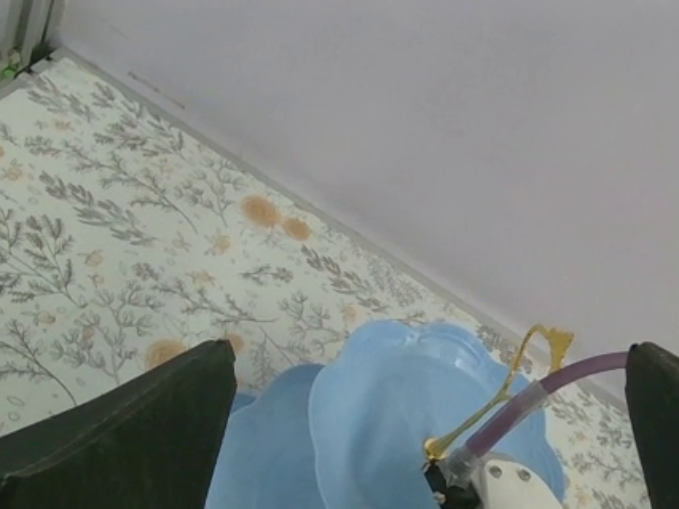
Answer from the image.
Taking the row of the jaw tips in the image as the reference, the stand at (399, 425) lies below it.
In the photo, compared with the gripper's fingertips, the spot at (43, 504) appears lower.
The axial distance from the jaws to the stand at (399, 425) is 3.8 inches.
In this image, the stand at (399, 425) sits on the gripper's left.
